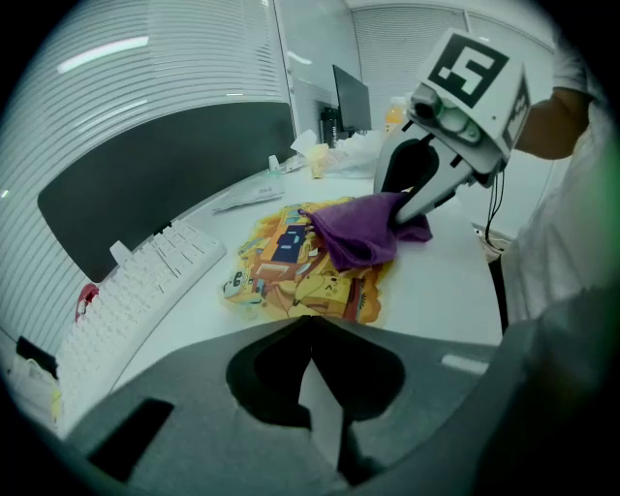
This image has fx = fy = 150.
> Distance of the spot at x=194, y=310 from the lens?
The range from the camera to the spot at x=194, y=310 is 5.0 inches.
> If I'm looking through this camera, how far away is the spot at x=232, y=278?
From the lens, the spot at x=232, y=278 is about 6.1 inches away.
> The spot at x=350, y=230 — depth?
In camera coordinates, the spot at x=350, y=230 has a depth of 5.5 inches.
